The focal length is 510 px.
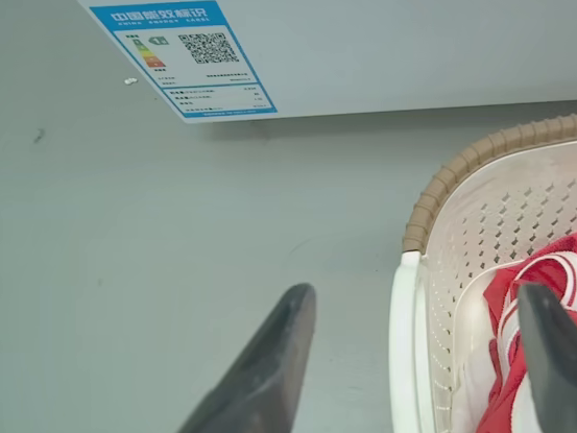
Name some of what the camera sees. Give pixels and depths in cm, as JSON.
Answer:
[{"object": "blue-headed sticker", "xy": [185, 57], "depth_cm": 35.1}]

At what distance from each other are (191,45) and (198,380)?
225 millimetres

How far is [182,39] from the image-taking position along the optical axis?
0.335 m

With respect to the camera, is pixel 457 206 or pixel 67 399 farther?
pixel 67 399

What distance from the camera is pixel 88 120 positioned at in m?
0.494

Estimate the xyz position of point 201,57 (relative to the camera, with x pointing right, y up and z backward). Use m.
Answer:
(-0.051, 0.098, -0.349)

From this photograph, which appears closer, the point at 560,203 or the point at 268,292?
the point at 560,203

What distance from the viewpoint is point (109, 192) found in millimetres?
462

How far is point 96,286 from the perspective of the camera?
1.408ft

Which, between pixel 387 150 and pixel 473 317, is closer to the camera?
pixel 473 317

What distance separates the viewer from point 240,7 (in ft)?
1.000

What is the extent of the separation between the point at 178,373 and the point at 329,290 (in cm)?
12.4

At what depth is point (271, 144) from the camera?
0.444 m

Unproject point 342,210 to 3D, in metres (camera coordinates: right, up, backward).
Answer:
(0.043, 0.005, -0.405)

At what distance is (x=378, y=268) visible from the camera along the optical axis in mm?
376

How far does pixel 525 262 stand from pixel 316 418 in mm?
180

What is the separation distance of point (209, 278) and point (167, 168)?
0.105 m

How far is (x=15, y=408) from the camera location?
0.400 meters
